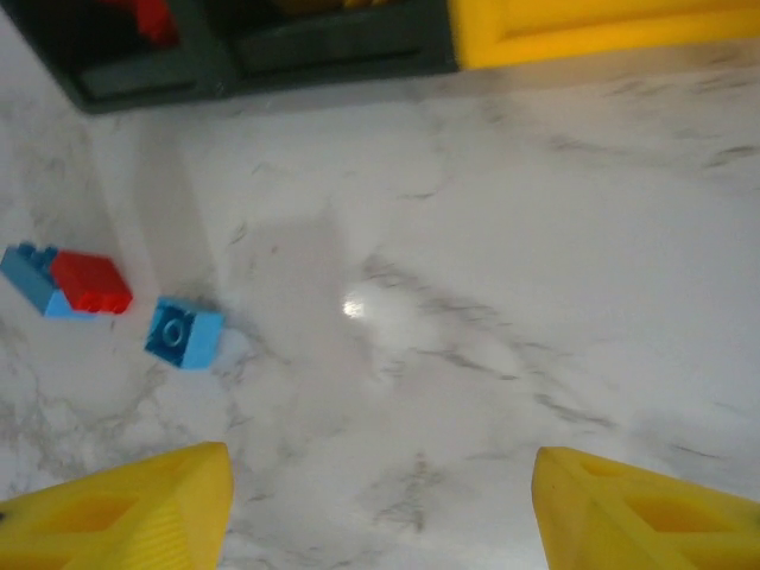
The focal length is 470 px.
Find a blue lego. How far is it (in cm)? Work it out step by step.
Pixel: (185, 331)
Endpoints: (150, 324), (216, 344)
Size in the image = √((216 − 150)² + (344 − 324)²) = 69 px
True size ≈ 3.8 cm
Distance = focal length × true size / size in the image = 470 × 3.8 / 69 = 25.9 cm
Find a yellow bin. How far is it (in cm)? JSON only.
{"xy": [496, 32], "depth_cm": 16.6}
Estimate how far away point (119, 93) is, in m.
0.265
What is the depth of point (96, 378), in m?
0.303
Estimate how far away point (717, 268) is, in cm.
16.4
